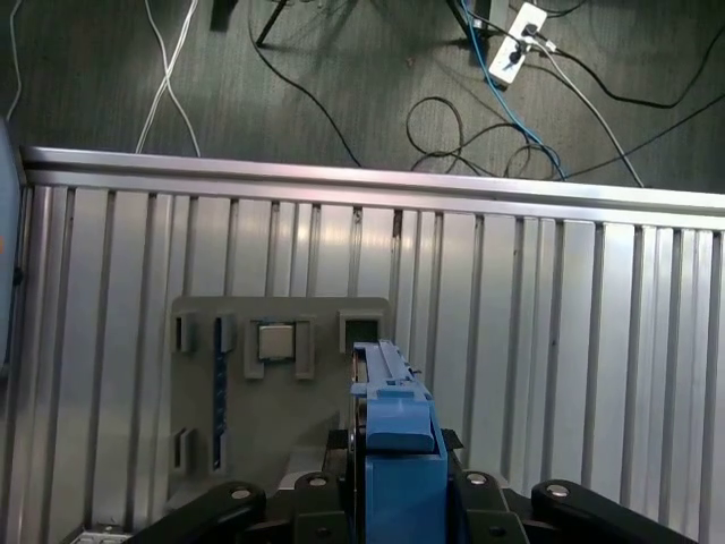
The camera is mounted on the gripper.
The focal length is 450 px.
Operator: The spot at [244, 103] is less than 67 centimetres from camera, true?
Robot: no
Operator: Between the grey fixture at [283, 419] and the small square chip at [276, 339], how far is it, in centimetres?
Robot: My estimate is 7.7 centimetres.
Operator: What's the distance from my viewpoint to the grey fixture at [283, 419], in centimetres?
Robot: It's about 42.3 centimetres away.
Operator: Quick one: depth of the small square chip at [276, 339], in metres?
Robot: About 0.415 metres from the camera.
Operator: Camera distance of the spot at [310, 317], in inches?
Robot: Roughly 16.5 inches from the viewpoint.
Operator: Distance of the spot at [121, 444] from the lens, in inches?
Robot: It's roughly 16.9 inches from the lens.
